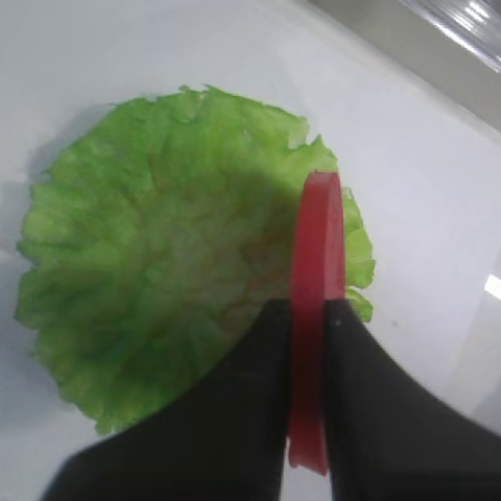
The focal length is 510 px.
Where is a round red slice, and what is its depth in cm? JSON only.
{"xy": [317, 235], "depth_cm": 11.9}
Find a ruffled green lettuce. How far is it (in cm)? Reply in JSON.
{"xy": [150, 282], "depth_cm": 17.0}
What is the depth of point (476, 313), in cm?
23.3
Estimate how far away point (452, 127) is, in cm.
22.5
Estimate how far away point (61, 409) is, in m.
0.184
